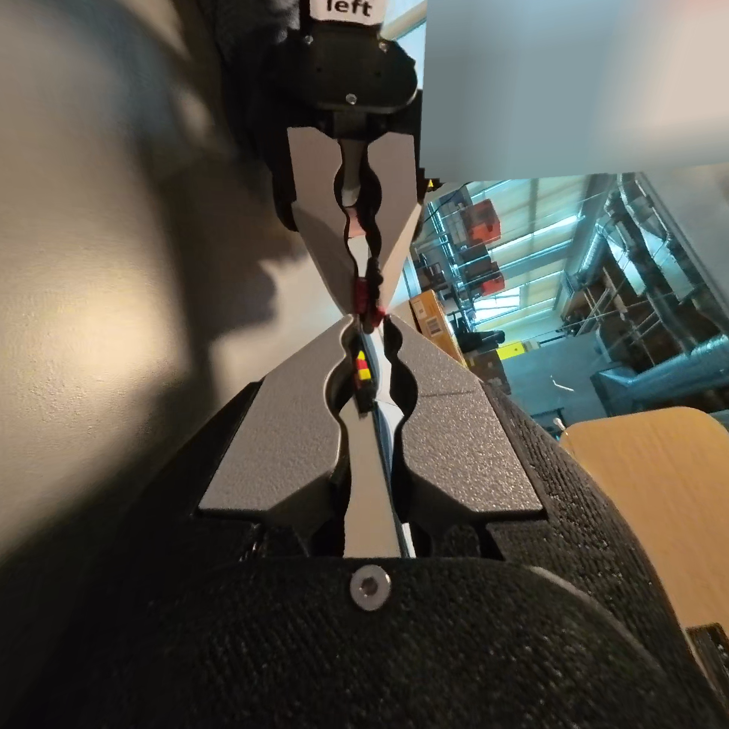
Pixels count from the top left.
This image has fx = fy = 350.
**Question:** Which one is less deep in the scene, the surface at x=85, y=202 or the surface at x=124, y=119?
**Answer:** surface at x=85, y=202

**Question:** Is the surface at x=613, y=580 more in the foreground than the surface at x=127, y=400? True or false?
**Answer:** true

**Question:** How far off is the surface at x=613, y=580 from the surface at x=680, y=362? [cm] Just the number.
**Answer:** 525.4

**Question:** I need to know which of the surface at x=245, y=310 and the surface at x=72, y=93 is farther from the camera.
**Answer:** surface at x=245, y=310

